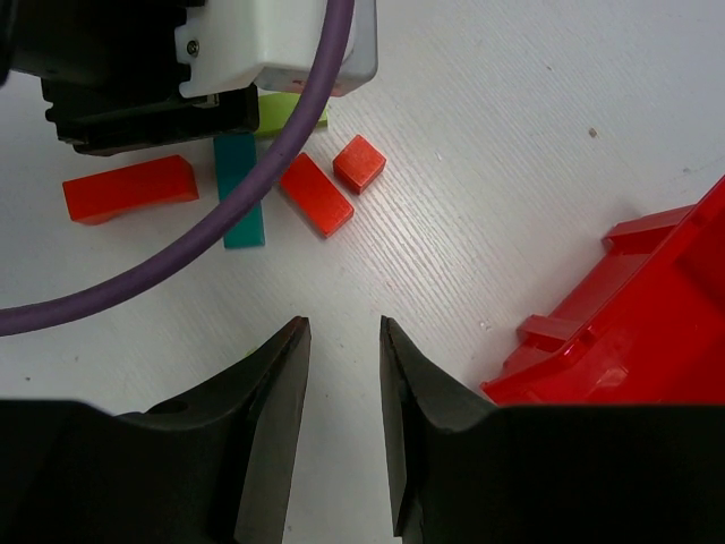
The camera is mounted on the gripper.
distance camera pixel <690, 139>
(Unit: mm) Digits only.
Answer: 315
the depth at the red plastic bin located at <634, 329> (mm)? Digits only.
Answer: 311
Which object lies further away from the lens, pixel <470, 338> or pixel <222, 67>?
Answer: pixel <470, 338>
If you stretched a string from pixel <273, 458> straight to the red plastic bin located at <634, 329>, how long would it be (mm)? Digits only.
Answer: 302
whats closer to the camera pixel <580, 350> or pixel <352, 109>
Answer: pixel <580, 350>
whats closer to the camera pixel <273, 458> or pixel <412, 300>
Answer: pixel <273, 458>
